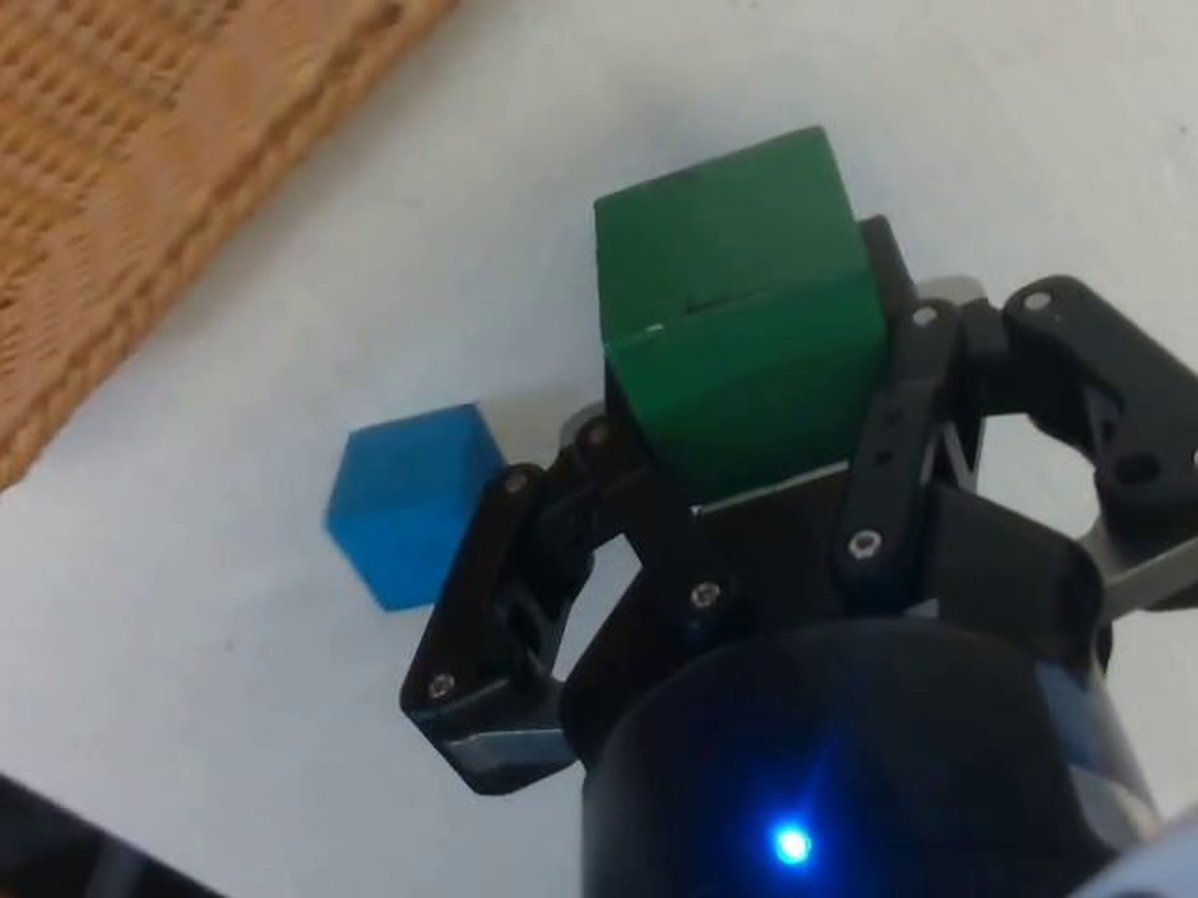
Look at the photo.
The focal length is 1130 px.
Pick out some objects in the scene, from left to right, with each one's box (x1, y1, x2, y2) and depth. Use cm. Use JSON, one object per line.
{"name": "woven wicker basket", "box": [0, 0, 457, 486], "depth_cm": 32.4}
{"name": "blue cube", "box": [326, 406, 505, 610], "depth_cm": 37.7}

